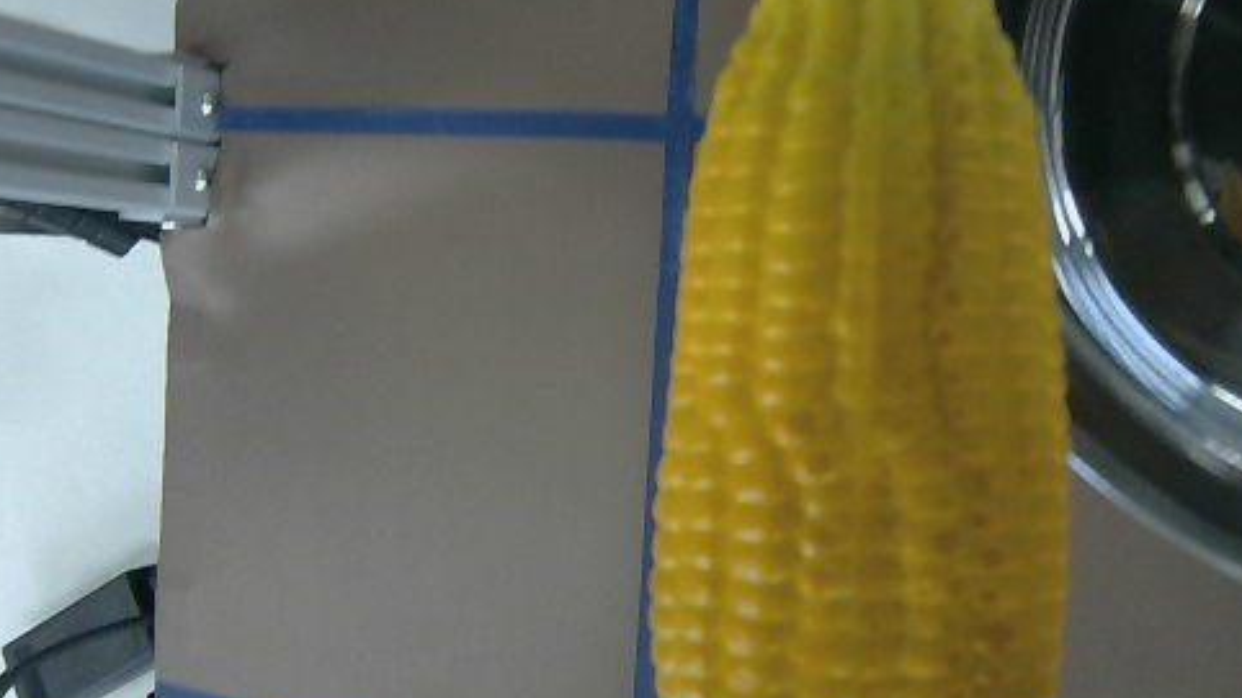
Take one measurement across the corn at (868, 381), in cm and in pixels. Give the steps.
Actual size ≈ 4.2 cm
Edges: (673, 381), (1062, 381)
Size in pixels = 1062 − 673 = 389 px
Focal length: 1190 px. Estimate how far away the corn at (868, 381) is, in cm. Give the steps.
Depth = focal length × actual size / size in pixels = 1190 × 4.2 / 389 = 12.8 cm
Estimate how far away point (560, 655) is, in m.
0.440
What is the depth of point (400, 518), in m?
0.465
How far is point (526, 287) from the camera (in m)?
0.443
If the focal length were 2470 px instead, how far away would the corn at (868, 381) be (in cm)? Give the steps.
Depth = focal length × actual size / size in pixels = 2470 × 4.2 / 389 = 26.7 cm
